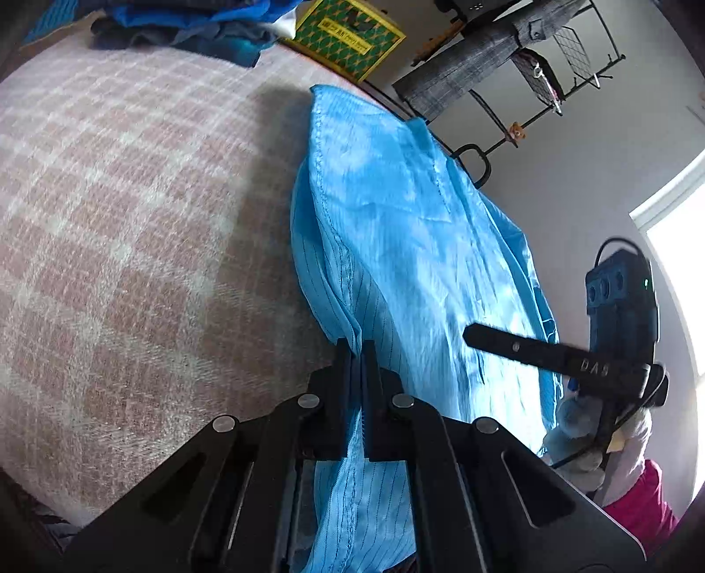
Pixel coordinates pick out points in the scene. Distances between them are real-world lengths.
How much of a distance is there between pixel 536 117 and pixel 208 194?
145.3 centimetres

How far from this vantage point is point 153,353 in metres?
0.092

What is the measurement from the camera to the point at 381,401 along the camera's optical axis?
0.082 metres

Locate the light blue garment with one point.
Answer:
(397,229)

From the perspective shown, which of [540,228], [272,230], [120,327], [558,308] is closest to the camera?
[120,327]

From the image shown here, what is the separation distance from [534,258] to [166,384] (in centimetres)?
147.5

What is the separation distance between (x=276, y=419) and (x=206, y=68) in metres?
0.341

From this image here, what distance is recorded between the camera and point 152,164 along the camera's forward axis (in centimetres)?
12.6

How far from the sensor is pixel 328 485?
103 mm

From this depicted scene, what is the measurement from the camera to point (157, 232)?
0.377 feet

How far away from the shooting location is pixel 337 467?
0.106 meters

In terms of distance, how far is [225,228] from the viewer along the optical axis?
0.144 meters

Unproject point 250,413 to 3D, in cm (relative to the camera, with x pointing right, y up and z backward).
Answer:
(-4.7, -6.1, -10.7)

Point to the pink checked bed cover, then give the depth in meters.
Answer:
(132,221), 0.107 meters

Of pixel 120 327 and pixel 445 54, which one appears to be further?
pixel 445 54

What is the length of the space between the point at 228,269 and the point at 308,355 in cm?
6.3

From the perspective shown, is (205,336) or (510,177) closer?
(205,336)

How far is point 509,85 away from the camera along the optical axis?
3.489ft

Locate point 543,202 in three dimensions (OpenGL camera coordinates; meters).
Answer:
(1.032, 0.421, -1.181)
